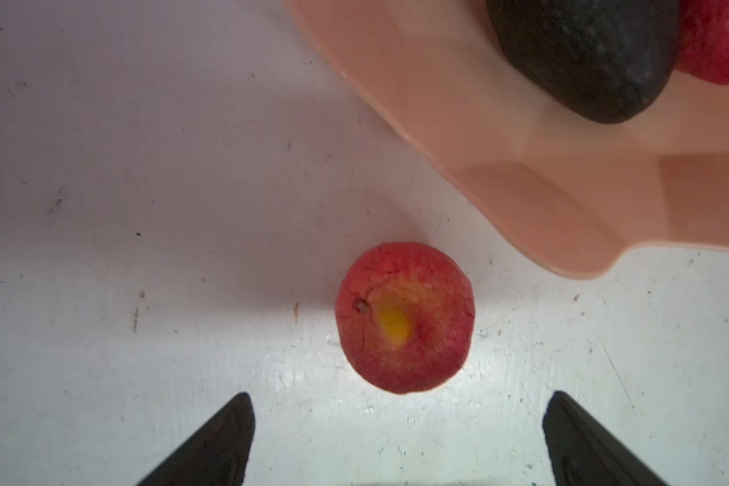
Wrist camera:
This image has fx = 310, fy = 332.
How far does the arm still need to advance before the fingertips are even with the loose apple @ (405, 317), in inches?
1 inch

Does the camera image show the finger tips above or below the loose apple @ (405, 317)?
Below

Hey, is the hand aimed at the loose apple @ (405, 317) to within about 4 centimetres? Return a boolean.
True

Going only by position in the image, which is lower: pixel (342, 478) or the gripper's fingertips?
Pixel (342, 478)

